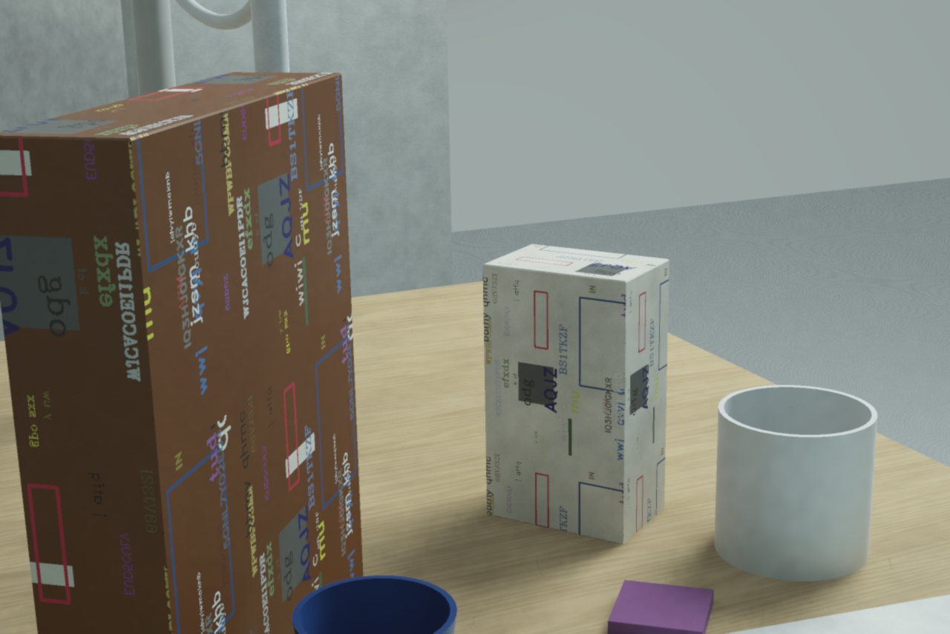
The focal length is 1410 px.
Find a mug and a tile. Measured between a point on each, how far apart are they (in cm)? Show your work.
Mug: pixel (794, 482), depth ≈ 79.0 cm
Tile: pixel (660, 609), depth ≈ 75.7 cm
Gap across the image ≈ 10.3 cm
Depth gap = 79.0 - 75.7 = 3.3 cm
Total distance = √(gap across the image² + depth gap²) = √(10.3² + 3.3²) = 10.8 cm
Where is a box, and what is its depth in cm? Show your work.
Position in the image: (576, 389)
Edges: (570, 532), (576, 249)
Apparent span = √((576 - 570)² + (532 - 249)²) = 283 px
Real span ≈ 17.6 cm
Depth = focal length × real span / apparent span = 1410 × 17.6 / 283 = 87.7 cm
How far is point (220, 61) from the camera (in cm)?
286.5
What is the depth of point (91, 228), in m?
0.50
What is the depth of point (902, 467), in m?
0.97
